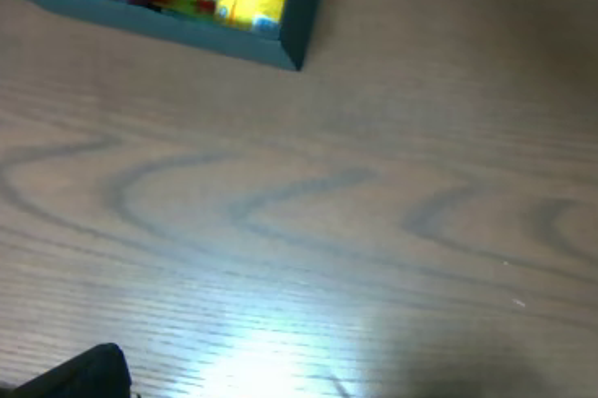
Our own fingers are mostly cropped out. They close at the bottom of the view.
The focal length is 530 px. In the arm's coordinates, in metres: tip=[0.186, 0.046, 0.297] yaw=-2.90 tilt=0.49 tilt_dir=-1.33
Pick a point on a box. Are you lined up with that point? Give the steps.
Box: at (278, 49)
Spot straight below the gripper: (378, 261)
Gap right in the image: about -0.069 m
Gap up in the image: about 0.148 m
Image right, in the arm's axes = (cos(yaw), sin(yaw)) = (cos(-2.90), sin(-2.90)) = (-0.971, -0.239)
Image up, in the arm's axes = (-sin(yaw), cos(yaw)) = (0.239, -0.971)
Move = gap right * image right + gap up * image up = -0.069 * (-0.971, -0.239) + 0.148 * (0.239, -0.971) = (0.102, -0.127) m
Goal = tip + move = (0.186, 0.046) + (0.102, -0.127) = (0.288, -0.081) m
Distance to move = sqrt(0.102^2 + (-0.127)^2) = 0.163 m
Lined up (within 0.02 m)? 0.163 >= 0.02, so no
